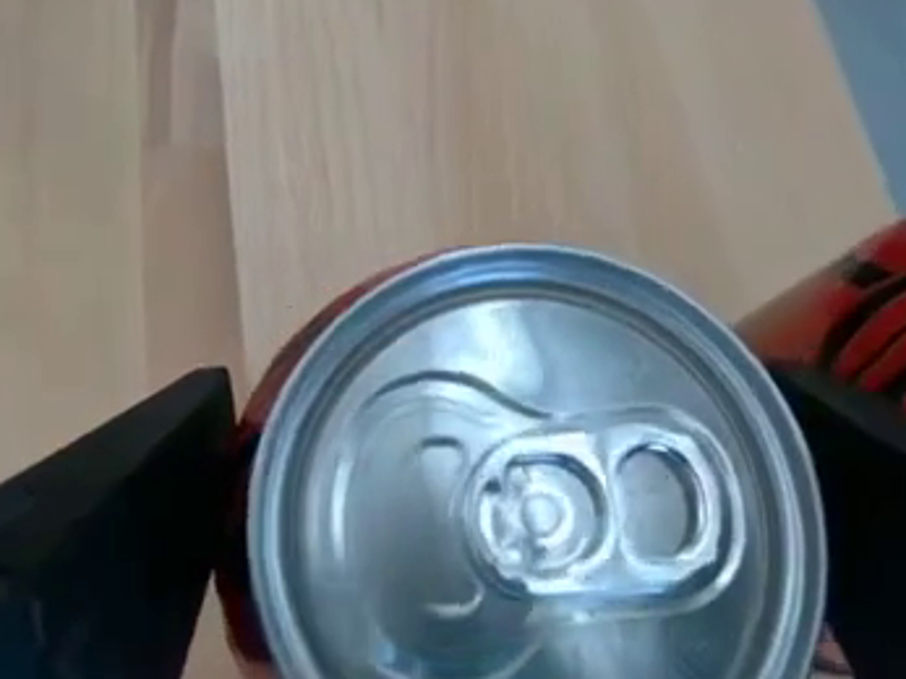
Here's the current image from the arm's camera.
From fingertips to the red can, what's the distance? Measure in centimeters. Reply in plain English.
Distance is 3.1 cm.

